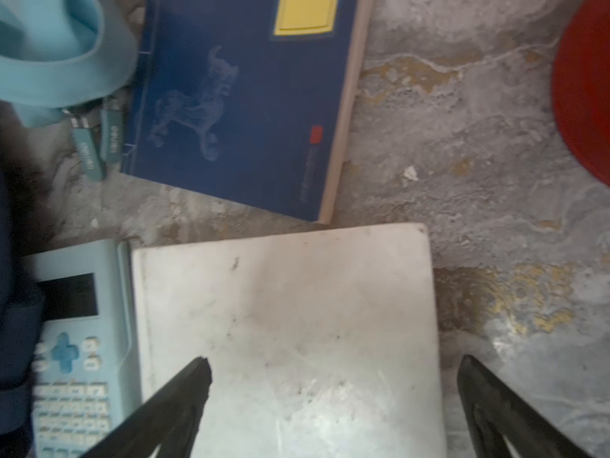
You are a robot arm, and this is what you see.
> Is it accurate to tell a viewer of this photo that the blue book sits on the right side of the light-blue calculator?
yes
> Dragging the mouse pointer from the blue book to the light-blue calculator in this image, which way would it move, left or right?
left
